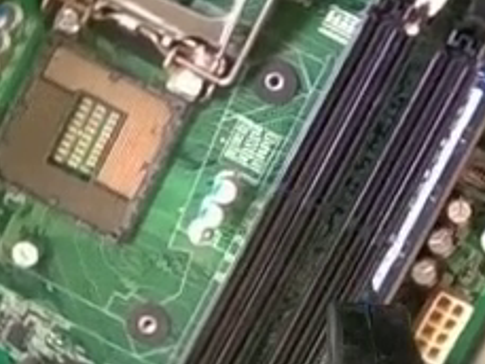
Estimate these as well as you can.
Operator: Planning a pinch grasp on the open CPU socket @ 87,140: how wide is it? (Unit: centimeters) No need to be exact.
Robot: 4 centimeters
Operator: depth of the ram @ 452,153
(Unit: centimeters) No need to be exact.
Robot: 20 centimeters
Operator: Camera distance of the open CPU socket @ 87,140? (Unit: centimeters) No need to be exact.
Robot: 22 centimeters
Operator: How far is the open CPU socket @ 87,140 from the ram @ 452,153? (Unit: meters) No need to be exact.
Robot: 0.10 meters
